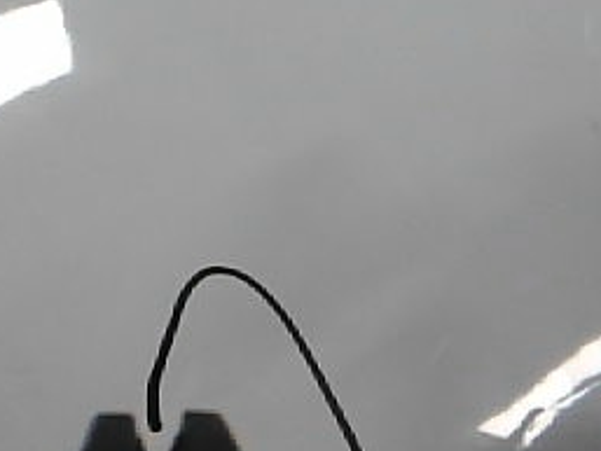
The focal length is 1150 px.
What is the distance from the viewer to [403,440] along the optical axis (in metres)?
0.335

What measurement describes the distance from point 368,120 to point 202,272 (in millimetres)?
88

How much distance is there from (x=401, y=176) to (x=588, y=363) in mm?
81

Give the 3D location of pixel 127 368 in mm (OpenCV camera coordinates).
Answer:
(-46, 38, 307)

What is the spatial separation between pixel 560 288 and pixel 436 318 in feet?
0.165

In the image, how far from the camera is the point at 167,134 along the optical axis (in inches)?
13.60

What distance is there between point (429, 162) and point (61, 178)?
0.127 m

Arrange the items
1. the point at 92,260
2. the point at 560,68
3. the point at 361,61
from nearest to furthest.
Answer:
the point at 92,260
the point at 361,61
the point at 560,68

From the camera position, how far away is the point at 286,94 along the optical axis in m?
0.373

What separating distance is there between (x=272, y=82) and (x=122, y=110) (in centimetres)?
5.5

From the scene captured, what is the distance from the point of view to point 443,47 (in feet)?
1.355

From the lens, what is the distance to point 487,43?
1.391 feet

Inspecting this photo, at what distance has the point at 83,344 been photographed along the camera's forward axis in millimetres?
304

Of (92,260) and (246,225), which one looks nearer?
(92,260)

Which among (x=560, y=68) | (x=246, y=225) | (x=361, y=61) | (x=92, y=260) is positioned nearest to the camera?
(x=92, y=260)

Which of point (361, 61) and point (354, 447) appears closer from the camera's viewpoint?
point (354, 447)

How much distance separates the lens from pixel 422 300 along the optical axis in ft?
1.181

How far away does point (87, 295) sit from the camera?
0.311 m

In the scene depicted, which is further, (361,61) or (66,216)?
(361,61)

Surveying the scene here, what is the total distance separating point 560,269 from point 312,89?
9.9 centimetres

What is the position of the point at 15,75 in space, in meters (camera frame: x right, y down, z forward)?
(-0.084, -0.044, 0.331)

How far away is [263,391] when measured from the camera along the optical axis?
12.68 inches

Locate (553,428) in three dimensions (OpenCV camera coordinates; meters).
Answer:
(0.074, 0.060, 0.360)
